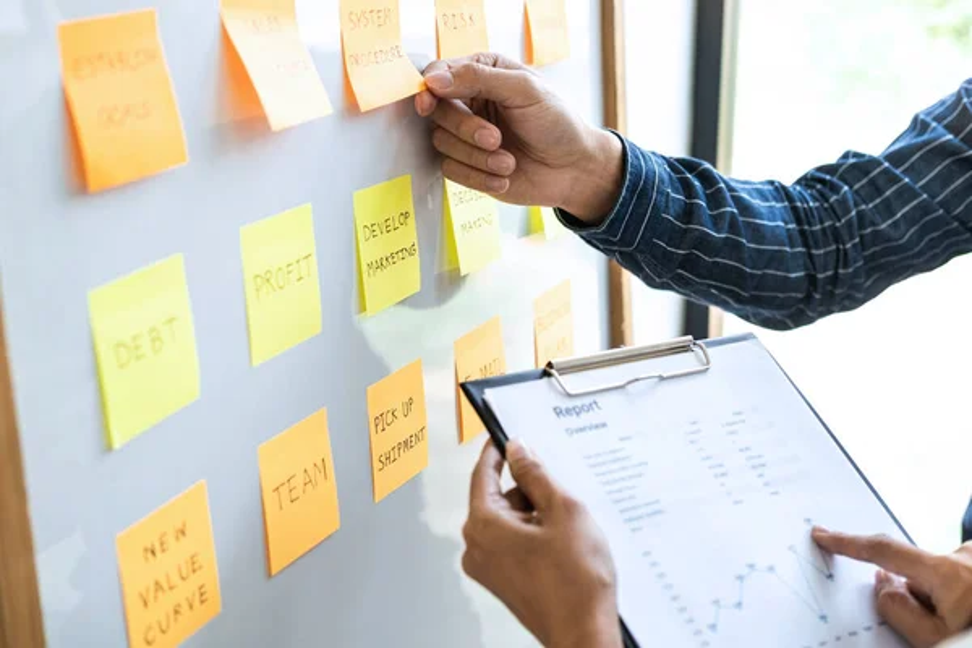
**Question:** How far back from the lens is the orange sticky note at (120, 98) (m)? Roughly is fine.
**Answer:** approximately 0.73 metres

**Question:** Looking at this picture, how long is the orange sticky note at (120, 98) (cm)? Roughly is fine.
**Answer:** approximately 7 centimetres

